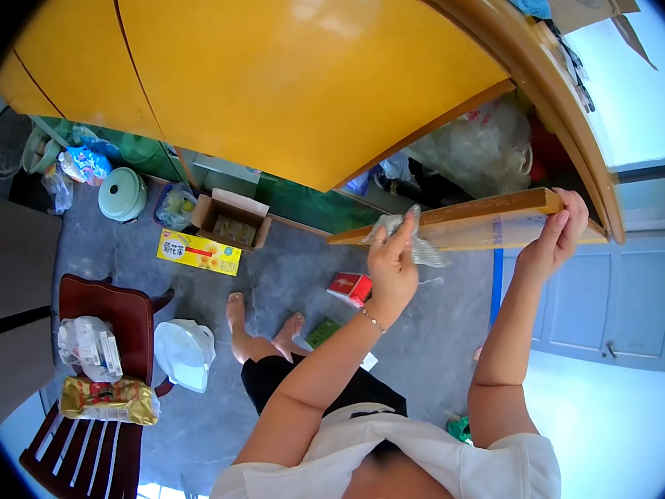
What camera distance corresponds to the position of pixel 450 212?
0.255 metres

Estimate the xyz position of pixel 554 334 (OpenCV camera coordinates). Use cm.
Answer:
(147.8, 56.4, 115.6)

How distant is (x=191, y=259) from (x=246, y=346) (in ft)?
1.366

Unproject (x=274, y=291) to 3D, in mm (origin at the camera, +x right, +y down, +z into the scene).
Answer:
(-291, 207, 1248)

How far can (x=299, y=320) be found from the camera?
1207 millimetres

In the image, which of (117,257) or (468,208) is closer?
(468,208)

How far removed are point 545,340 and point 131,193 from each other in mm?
2468

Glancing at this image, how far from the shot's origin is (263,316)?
46.37 inches

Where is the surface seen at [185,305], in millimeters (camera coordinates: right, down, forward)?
(-707, 262, 1067)

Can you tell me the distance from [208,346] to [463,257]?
1568 millimetres

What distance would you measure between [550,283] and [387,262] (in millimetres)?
1590

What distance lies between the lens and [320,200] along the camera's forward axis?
113.7 centimetres

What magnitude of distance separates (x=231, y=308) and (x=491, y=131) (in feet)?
3.805

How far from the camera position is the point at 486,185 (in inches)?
15.87

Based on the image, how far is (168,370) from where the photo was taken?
76.9cm

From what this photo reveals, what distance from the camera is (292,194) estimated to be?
1.096 meters

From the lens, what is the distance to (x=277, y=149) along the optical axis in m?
0.877

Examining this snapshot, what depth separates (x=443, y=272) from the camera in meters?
1.578

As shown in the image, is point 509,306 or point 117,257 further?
point 117,257

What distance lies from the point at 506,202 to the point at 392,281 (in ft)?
0.524
